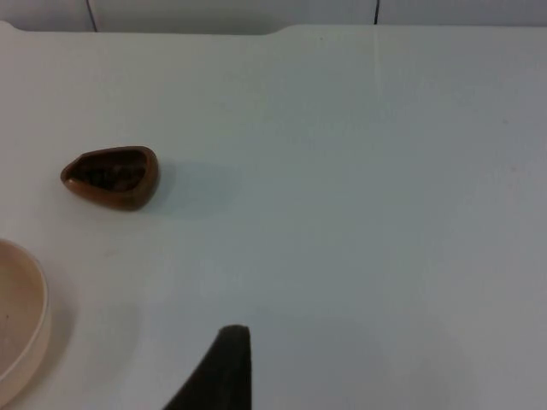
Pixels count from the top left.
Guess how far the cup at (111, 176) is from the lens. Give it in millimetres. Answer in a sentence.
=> The cup at (111, 176) has a depth from the camera of 536 millimetres.
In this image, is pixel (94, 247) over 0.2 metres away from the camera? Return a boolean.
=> True
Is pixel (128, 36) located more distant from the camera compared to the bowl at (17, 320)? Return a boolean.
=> True
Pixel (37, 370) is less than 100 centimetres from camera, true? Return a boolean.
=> True
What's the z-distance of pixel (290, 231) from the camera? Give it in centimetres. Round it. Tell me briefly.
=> From the lens, pixel (290, 231) is about 49 centimetres away.
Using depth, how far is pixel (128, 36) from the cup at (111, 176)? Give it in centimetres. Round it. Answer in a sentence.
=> The direct distance between pixel (128, 36) and the cup at (111, 176) works out to 28 centimetres.
